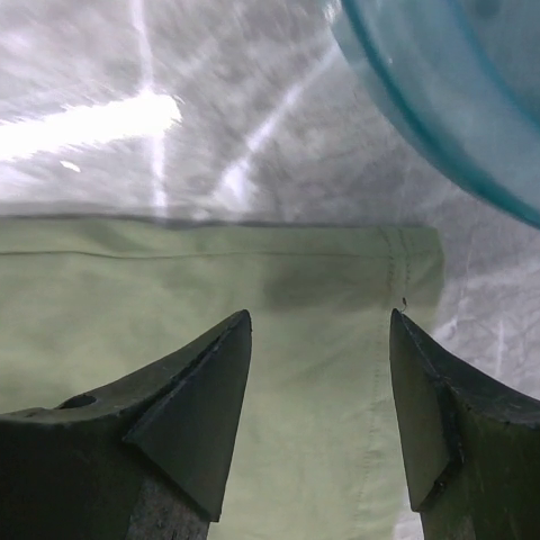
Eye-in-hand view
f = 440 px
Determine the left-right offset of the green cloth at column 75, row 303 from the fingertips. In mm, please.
Estimate: 92 mm to the left.
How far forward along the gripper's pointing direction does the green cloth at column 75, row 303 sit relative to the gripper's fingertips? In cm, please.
1.3 cm along the approach axis.
